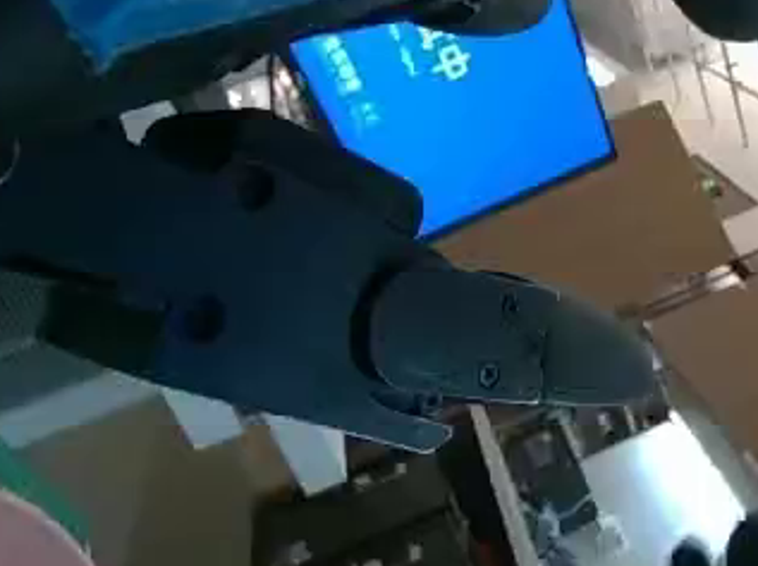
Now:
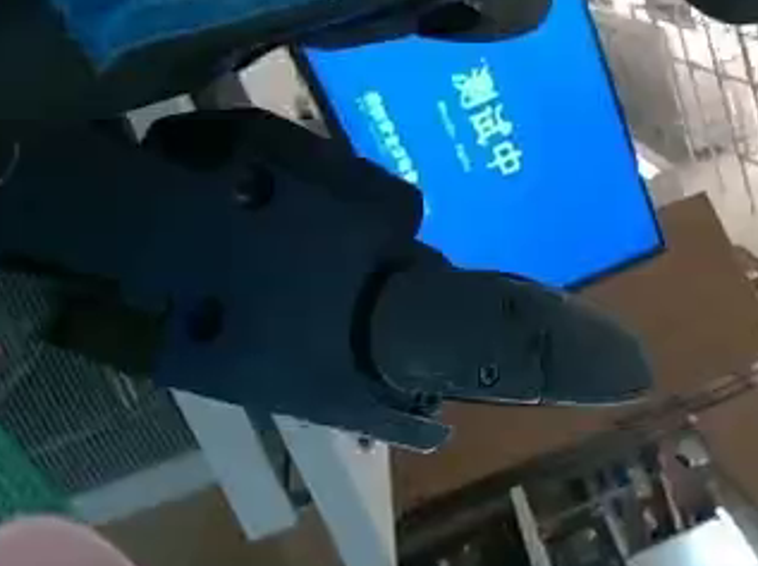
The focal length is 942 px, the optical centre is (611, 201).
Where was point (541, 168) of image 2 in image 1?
[493, 81]
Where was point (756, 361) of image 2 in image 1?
[710, 270]
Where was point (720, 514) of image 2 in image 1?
[673, 417]
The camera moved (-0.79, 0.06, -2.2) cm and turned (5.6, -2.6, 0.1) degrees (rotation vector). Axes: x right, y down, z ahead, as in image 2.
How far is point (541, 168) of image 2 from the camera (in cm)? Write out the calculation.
In image 1: (493, 81)
Lens distortion: small
With the camera's turn undone = (493, 81) rotated by (-5.6, 2.6, -0.1) degrees = (537, 174)
Parallax in y = 174 - 168 = 6 px, too small to triangulate
Depth ≈ 126.5 cm
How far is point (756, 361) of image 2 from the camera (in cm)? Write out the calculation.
In image 1: (710, 270)
Lens distortion: small
With the camera's turn undone = (710, 270) rotated by (-5.6, 2.6, -0.1) degrees = (755, 364)
Parallax in y = 364 - 361 = 3 px, too small to triangulate
Depth ≈ 359.0 cm
